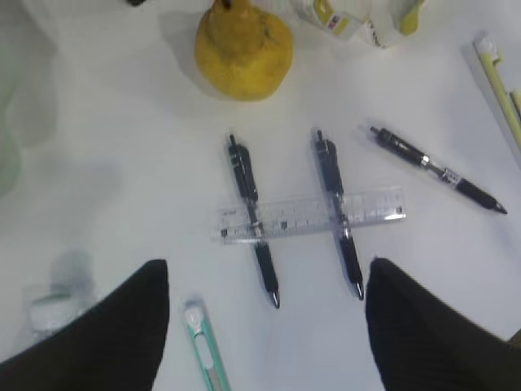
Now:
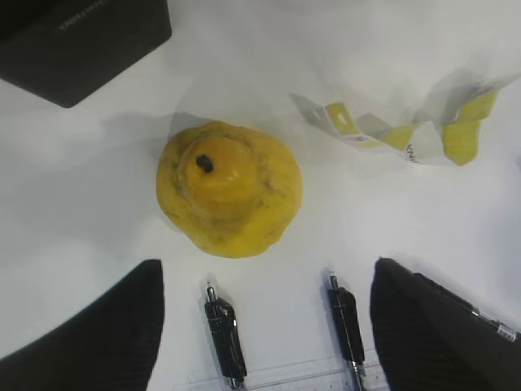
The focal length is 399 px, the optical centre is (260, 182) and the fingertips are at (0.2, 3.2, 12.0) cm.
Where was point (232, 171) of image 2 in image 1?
[243, 10]
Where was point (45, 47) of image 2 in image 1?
out of view
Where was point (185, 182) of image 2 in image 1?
[214, 18]
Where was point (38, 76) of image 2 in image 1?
out of view
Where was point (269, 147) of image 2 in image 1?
[268, 15]
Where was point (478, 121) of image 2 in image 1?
[419, 4]
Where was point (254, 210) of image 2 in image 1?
[258, 48]
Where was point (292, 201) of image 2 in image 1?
[285, 50]
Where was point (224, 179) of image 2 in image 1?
[238, 15]
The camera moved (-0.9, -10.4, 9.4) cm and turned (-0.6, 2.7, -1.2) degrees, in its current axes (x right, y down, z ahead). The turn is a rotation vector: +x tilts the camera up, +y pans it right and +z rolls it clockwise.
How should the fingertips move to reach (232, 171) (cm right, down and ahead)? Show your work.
In image 1: (243, 10)
Lens distortion: small
Without the rotation = (243, 10) rotated by (0.6, -2.7, 1.2) degrees = (228, 4)
Disparity in y = 4 − 171 = -167 px
Pixels from centre = 4 − 182 = -178 px
Depth = (focal length × move down − pixels from centre × move ahead) ÷ disparity = (399 × (-10.4) − (-178) × 9.4) ÷ (-167) = (-4149.6 − (-1673.2)) ÷ (-167) = -2476.4 ÷ (-167) = 14.8 cm
Right of the camera = (x − centre x) × depth ÷ focal length = (232 − 260) × 14.8 ÷ 399 = -1.0 cm
Down from the camera = (y − centre y) × depth ÷ focal length = (171 − 182) × 14.8 ÷ 399 = -0.4 cm
From the fingertips = (right, down, depth) − fingertips = (-1.0, -0.4, 14.8) − (0.2, 3.2, 12.0) = (-1.2, -3.6, 2.8) cm
Between the fingers? no
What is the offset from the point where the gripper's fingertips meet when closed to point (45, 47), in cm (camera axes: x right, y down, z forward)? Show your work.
In image 1: out of view, so can't triangulate
Depth by eye ≈ 14.0 cm
Right of the camera = (x − centre x) × depth ÷ focal length = (45 − 260) × 14.0 ÷ 399 = -7.5 cm
Down from the camera = (y − centre y) × depth ÷ focal length = (47 − 182) × 14.0 ÷ 399 = -4.7 cm
From the fingertips = (right, down, depth) − fingertips = (-7.5, -4.7, 14.0) − (0.2, 3.2, 12.0) = (-7.7, -7.9, 2.0) cm
Between the fingers? no
